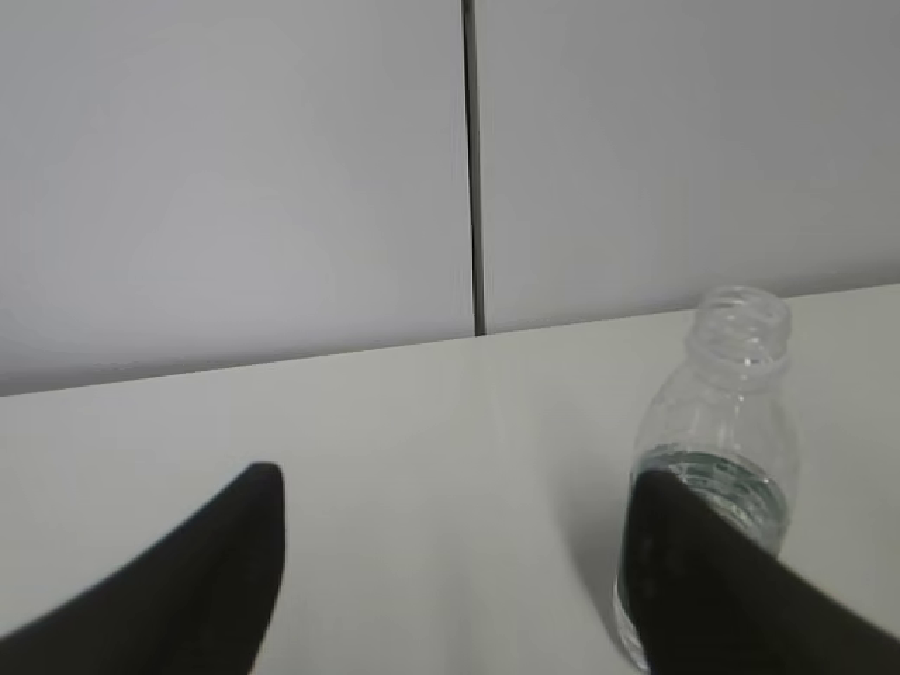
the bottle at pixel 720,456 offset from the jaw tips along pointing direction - 11.1 cm
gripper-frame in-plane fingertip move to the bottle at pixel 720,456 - right 9.3 cm, down 6.2 cm
